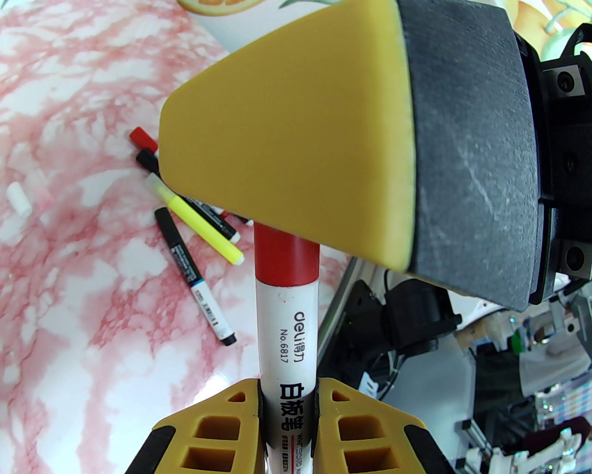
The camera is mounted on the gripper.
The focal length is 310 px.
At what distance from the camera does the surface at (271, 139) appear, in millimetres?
39 mm or so.
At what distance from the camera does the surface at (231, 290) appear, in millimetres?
315 mm or so.
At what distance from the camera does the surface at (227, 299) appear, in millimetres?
308 mm or so.
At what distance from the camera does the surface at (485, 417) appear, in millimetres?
2143 mm or so.
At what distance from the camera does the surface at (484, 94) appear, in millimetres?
35 mm or so.
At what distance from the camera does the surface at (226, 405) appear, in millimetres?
73 mm or so.
